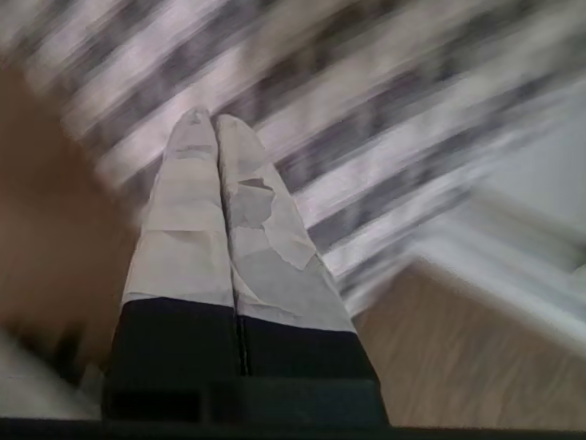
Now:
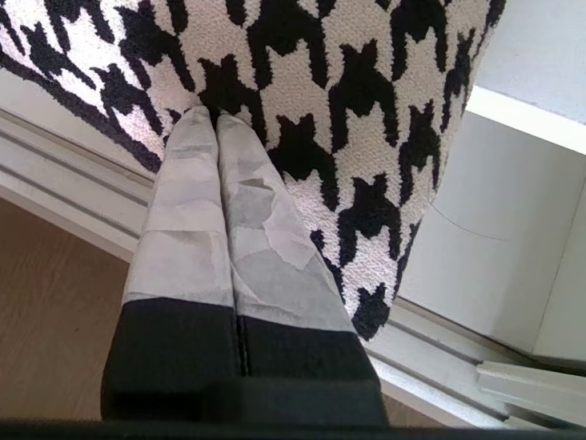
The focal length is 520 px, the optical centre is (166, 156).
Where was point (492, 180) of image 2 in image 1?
out of view
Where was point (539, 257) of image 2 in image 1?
out of view
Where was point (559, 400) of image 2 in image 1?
out of view
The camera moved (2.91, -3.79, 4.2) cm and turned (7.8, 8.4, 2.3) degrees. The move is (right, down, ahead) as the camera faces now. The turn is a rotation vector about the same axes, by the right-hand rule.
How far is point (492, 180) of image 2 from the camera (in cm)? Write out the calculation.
Same point in image 1: out of view, so can't triangulate
Depth ≈ 58.8 cm
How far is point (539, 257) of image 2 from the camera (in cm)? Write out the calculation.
Same point in image 1: out of view, so can't triangulate
Depth ≈ 55.8 cm
